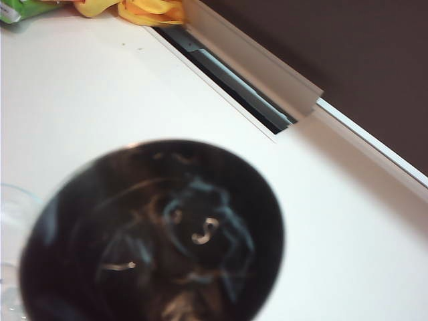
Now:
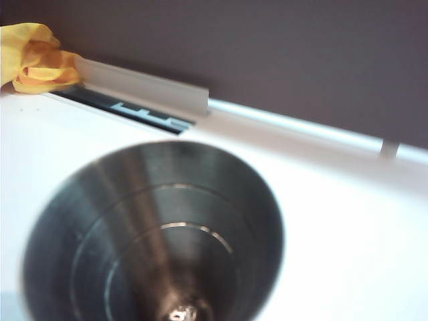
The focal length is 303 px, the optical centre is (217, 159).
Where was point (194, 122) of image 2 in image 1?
[294, 119]
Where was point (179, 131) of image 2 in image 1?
[276, 129]
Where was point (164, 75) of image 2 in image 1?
[277, 51]
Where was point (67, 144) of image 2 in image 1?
[166, 109]
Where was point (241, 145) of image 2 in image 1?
[339, 168]
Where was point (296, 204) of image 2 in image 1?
[385, 271]
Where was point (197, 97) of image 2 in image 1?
[307, 93]
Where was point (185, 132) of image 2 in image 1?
[283, 130]
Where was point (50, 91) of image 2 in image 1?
[152, 26]
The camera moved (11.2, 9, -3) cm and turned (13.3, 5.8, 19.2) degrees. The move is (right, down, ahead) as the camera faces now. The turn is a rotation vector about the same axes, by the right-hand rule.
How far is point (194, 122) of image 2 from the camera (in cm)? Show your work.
Same point in image 1: (294, 119)
Lens distortion: small
Without the rotation = (294, 119) rotated by (-13.3, -5.8, -19.2) degrees = (256, 171)
Shift in x = 256 - 194 = 62 px
Pixels from centre = 256 - 217 = 39 px
Depth = (focal length * move right - pixels from centre * move ahead) / shift = (303 * 11.2 - 39 * (-3)) / 62 = (3393.6 - (-117)) / 62 = 3510.6 / 62 = 56.6 cm
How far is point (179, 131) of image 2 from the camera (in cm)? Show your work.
Same point in image 1: (276, 129)
Lens distortion: small
Without the rotation = (276, 129) rotated by (-13.3, -5.8, -19.2) degrees = (244, 186)
Shift in x = 244 - 179 = 65 px
Pixels from centre = 244 - 217 = 27 px
Depth = (focal length * move right - pixels from centre * move ahead) / shift = (303 * 11.2 - 27 * (-3)) / 65 = (3393.6 - (-81)) / 65 = 3474.6 / 65 = 53.5 cm
